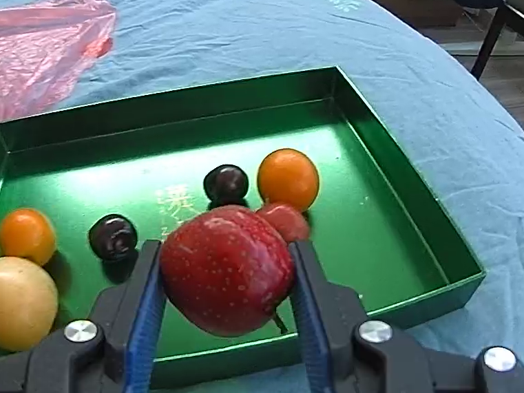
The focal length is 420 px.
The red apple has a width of 3 cm.
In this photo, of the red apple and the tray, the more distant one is the tray.
